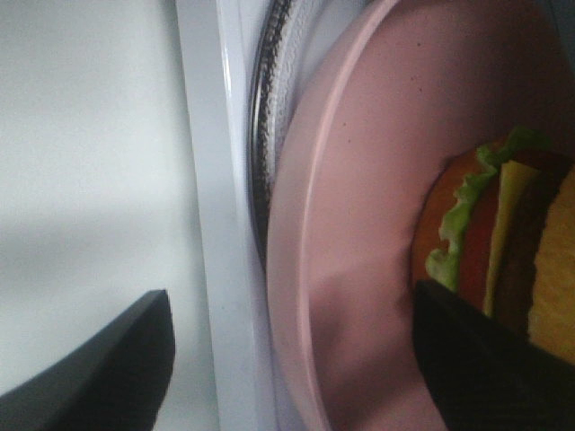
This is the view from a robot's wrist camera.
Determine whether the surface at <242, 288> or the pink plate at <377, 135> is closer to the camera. surface at <242, 288>
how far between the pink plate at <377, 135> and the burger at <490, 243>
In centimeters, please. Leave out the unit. 5.7
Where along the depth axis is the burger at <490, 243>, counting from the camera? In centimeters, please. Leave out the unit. 16.0
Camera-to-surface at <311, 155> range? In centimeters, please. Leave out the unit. 11.8
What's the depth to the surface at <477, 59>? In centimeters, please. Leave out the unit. 20.2
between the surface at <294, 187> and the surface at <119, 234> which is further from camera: surface at <119, 234>
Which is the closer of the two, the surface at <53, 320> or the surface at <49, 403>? surface at <49, 403>
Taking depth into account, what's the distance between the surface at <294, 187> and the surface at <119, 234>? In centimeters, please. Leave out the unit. 8.0
